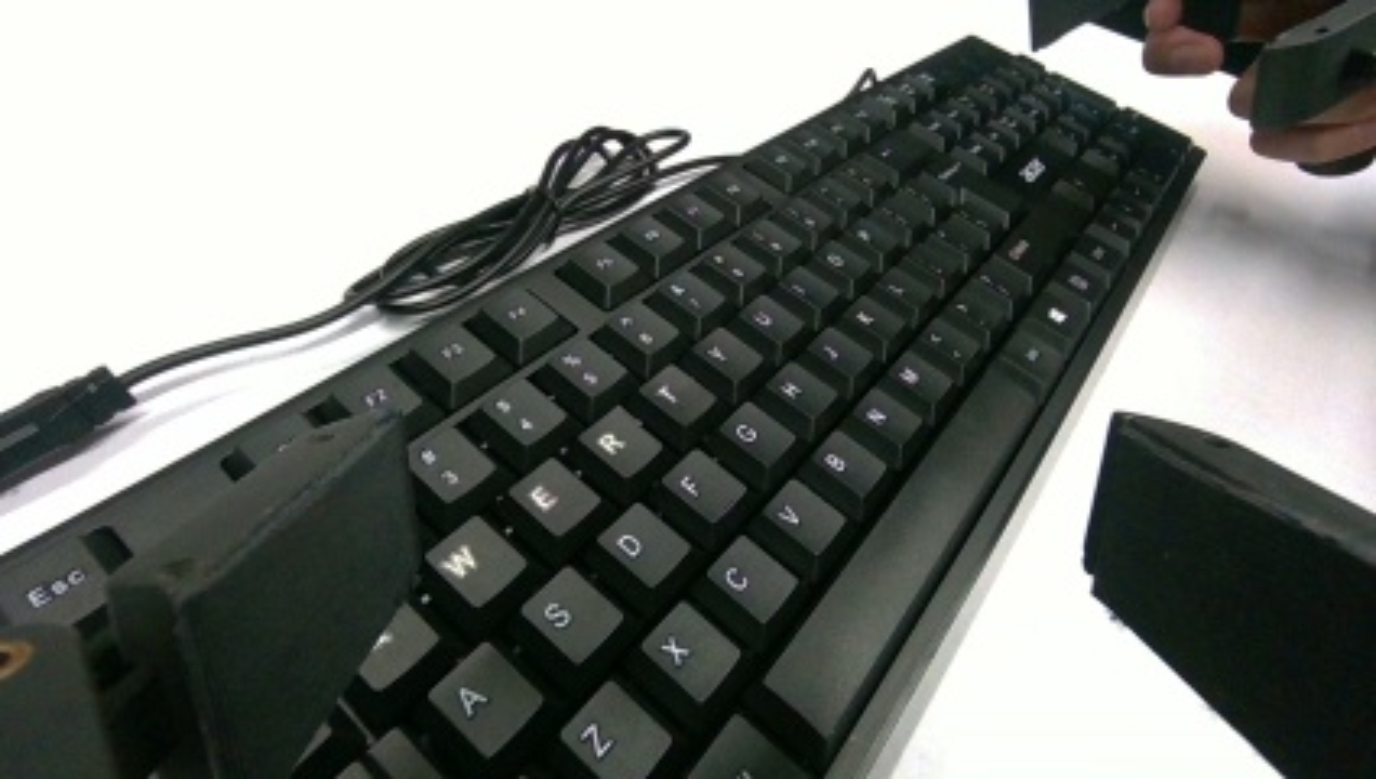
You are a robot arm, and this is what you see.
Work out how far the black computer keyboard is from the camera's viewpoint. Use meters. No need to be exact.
Roughly 0.14 metres from the viewpoint.
